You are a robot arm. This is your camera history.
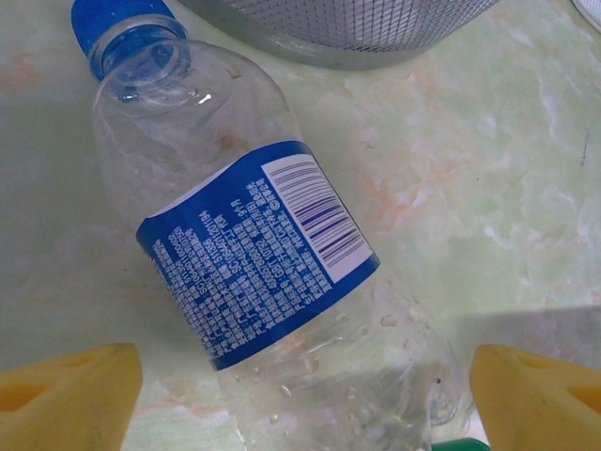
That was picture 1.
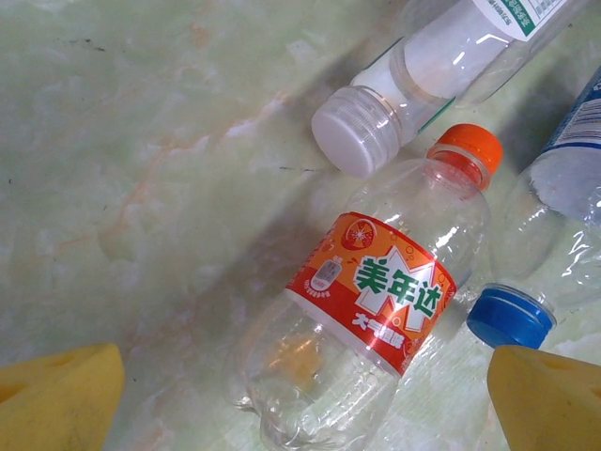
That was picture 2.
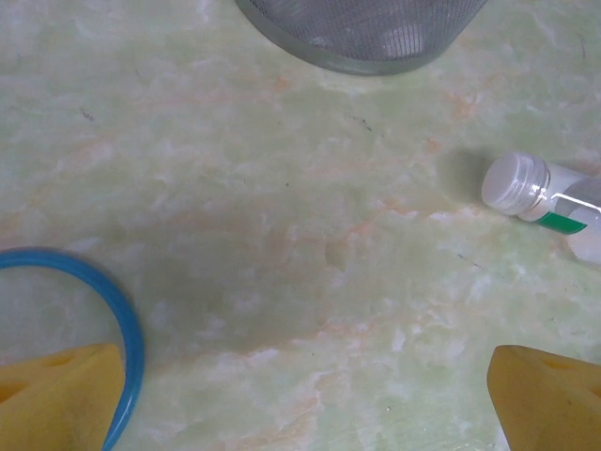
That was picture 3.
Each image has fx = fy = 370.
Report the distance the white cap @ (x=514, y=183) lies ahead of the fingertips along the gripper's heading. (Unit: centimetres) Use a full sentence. Measured along the approach axis, the fingertips are short of the white cap @ (x=514, y=183) by 14.8 cm.
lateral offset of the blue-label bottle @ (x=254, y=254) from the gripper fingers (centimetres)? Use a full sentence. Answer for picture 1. In the left-right direction, the blue-label bottle @ (x=254, y=254) is displaced from the claw by 1.2 cm left.
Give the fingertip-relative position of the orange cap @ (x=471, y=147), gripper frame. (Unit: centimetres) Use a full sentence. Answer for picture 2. To bring the fingertips to the orange cap @ (x=471, y=147), the gripper must move 7.4 cm right, 2.2 cm up and 9.4 cm forward.
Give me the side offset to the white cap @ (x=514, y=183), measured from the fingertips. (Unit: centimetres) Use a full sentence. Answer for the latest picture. Measured left/right from the fingertips, the white cap @ (x=514, y=183) sits 13.1 cm right.
